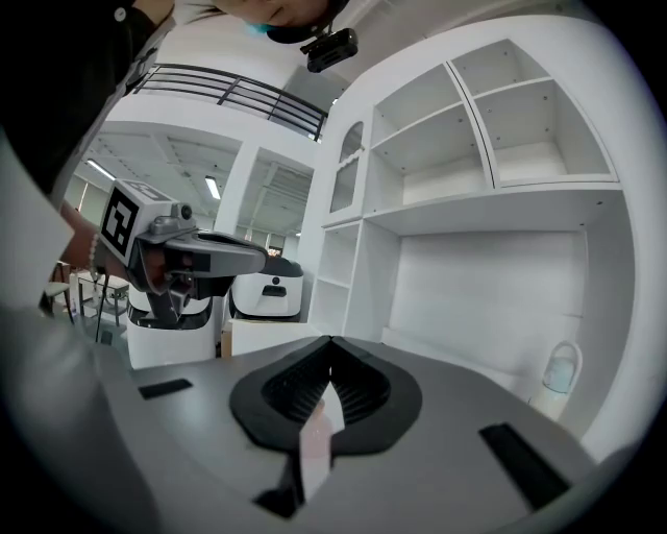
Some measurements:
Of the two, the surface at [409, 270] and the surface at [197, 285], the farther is the surface at [409, 270].
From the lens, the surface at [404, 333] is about 58.8cm away.
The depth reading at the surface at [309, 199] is 184.7cm.
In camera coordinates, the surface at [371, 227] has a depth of 57.7cm.
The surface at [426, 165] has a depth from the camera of 56.8cm.
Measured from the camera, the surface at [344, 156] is 72.5cm away.
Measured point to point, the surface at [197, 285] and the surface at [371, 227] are 54.7cm apart.
